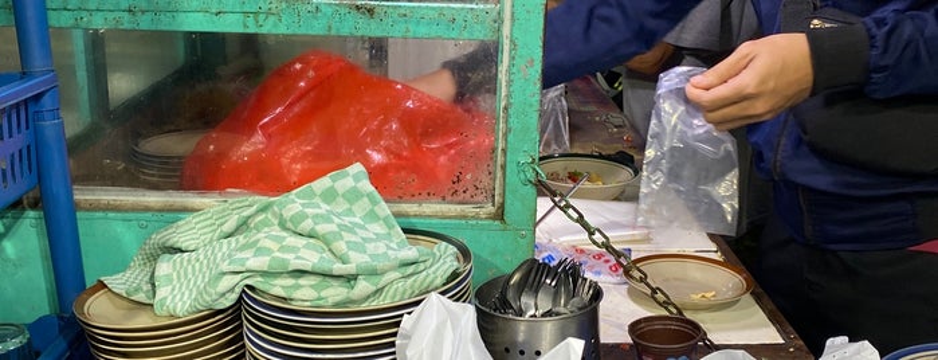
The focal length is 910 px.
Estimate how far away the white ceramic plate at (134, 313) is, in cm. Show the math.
Opposite edges: (73, 307), (215, 310)
Real span: about 16.9 cm
Span in pixels = sqrt((215 - 73)^2 + (310 - 307)^2) = 142 px
Distance from the camera = focal length * real span / span in pixels = 910 * 16.9 / 142 = 108.3 cm
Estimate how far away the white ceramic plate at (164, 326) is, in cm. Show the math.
Opposite edges: (82, 326), (240, 321)
Real span: about 18.0 cm
Span in pixels = sqrt((240 - 82)^2 + (326 - 321)^2) = 158 px
Distance from the camera = focal length * real span / span in pixels = 910 * 18.0 / 158 = 103.7 cm
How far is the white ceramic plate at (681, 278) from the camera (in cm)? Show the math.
Opposite edges: (624, 274), (752, 286)
Real span: about 23.2 cm
Span in pixels = sqrt((752 - 624)^2 + (286 - 274)^2) = 129 px
Distance from the camera = focal length * real span / span in pixels = 910 * 23.2 / 129 = 163.7 cm
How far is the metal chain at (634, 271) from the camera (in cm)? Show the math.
Opposite edges: (528, 164), (716, 350)
Real span: about 36.4 cm
Span in pixels = sqrt((716 - 528)^2 + (350 - 164)^2) = 264 px
Distance from the camera = focal length * real span / span in pixels = 910 * 36.4 / 264 = 125.5 cm
